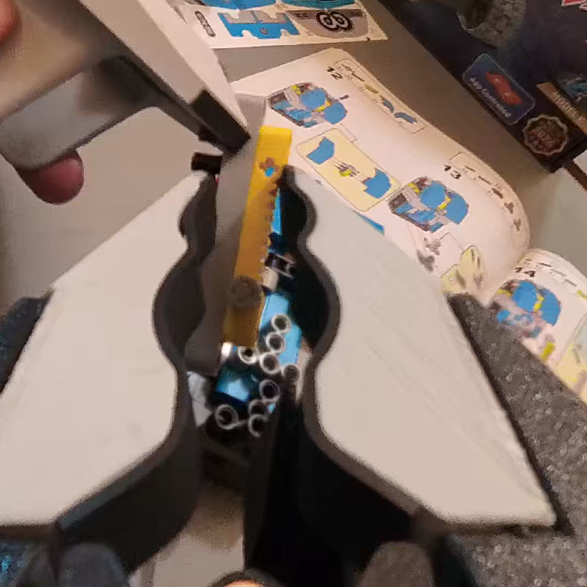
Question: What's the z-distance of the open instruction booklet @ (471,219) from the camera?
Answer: 13.4 in.

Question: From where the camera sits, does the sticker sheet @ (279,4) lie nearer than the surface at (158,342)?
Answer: No.

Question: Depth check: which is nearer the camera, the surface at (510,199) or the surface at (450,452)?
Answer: The surface at (450,452).

